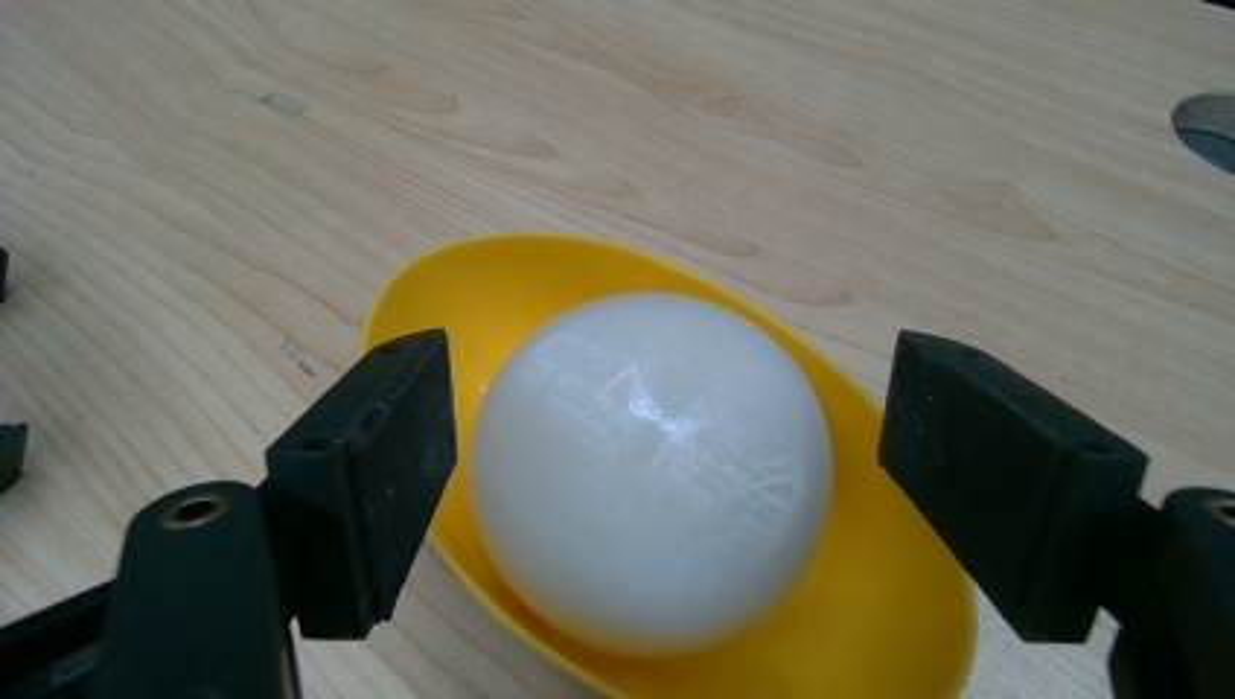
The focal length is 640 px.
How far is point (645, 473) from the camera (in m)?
0.10
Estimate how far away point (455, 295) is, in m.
0.14
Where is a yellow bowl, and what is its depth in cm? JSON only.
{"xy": [863, 636], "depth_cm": 11.1}
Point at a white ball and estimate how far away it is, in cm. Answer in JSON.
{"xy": [653, 447], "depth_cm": 10.6}
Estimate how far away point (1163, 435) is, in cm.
17.3
